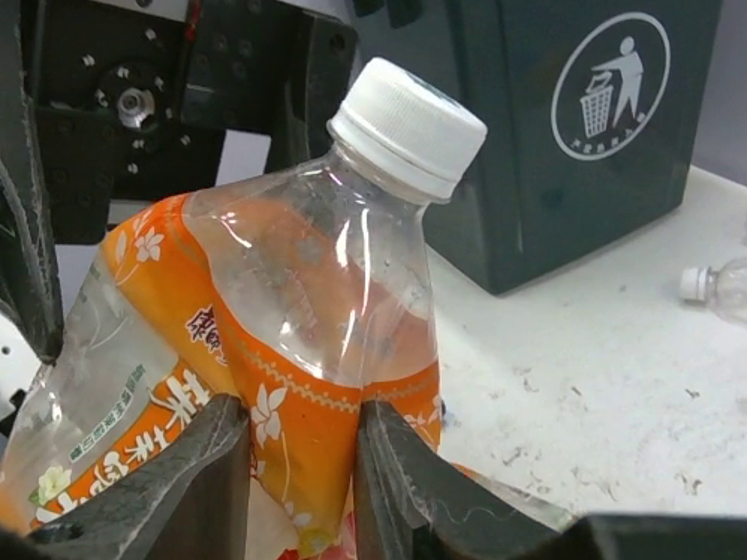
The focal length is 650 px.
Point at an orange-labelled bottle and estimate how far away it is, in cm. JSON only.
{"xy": [285, 306], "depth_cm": 14.1}
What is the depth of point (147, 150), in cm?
24.6
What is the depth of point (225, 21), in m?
0.227
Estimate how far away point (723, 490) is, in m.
0.474
